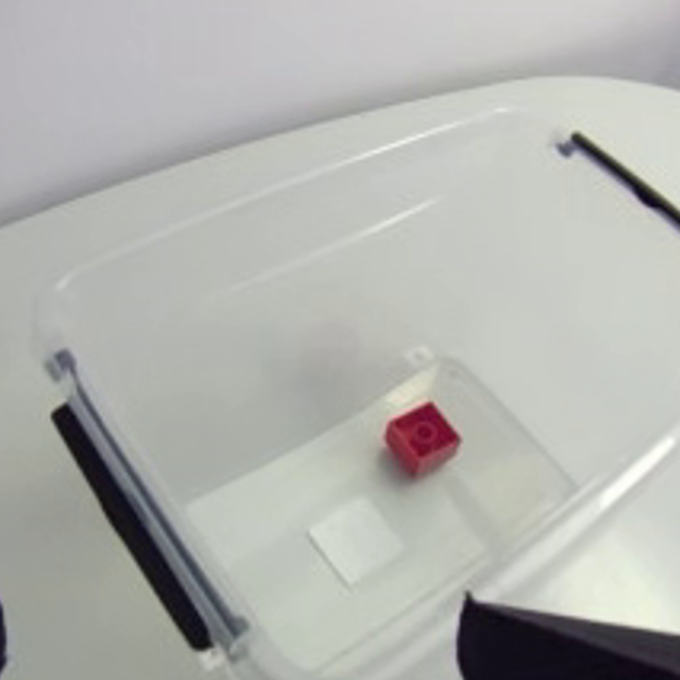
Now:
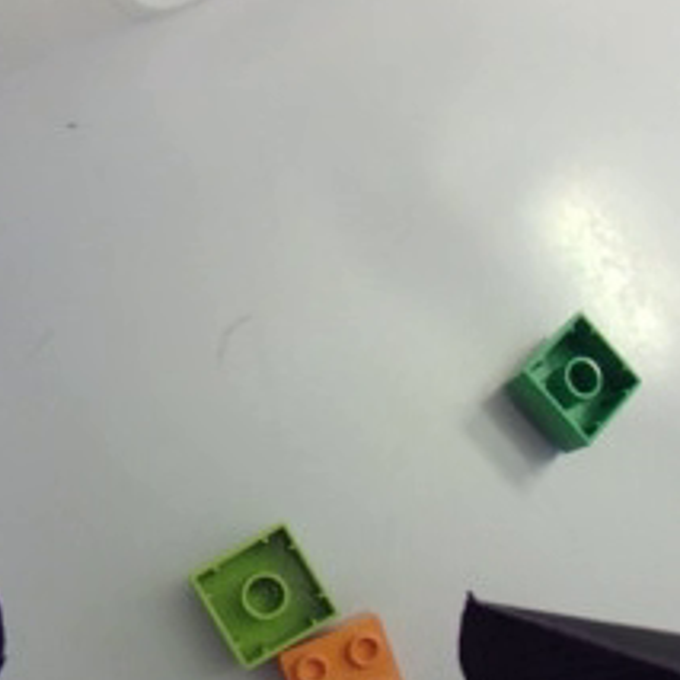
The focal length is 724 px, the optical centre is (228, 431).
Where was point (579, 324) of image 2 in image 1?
out of view
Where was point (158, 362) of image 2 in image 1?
out of view
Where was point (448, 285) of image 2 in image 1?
out of view
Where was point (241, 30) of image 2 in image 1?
out of view
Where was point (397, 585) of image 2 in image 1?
out of view
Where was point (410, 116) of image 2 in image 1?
out of view
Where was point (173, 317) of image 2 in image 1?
out of view
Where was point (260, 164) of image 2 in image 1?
out of view
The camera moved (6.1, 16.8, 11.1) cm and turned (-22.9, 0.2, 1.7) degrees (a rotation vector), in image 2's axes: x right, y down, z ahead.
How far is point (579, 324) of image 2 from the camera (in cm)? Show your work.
In image 1: out of view, so can't triangulate
Depth by eye: about 21.2 cm
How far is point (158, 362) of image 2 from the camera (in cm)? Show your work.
In image 1: out of view, so can't triangulate
Depth by eye: about 23.4 cm
